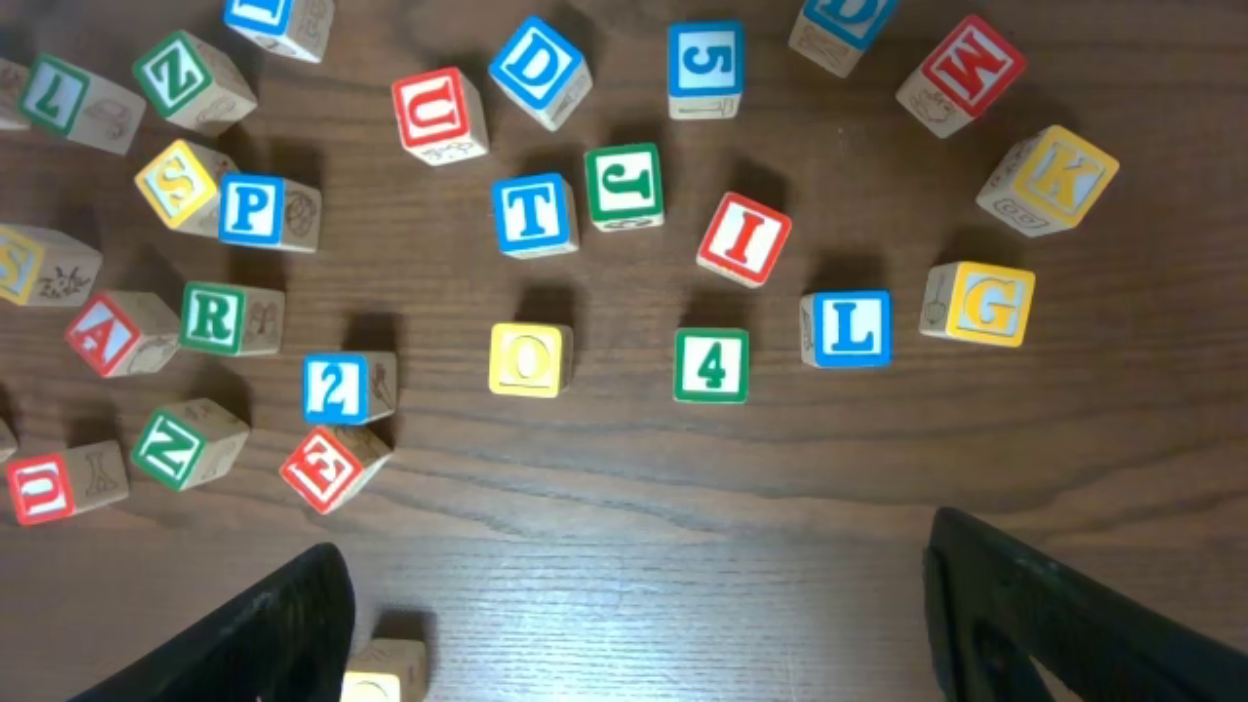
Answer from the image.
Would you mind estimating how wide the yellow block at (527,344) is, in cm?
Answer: 3.2 cm
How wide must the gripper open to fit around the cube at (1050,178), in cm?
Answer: 3.6 cm
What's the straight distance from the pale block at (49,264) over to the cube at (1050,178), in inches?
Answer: 17.3 in
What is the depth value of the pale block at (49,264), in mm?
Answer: 293 mm
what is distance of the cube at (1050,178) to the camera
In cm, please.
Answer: 24.5 cm
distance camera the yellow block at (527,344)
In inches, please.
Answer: 10.6 in
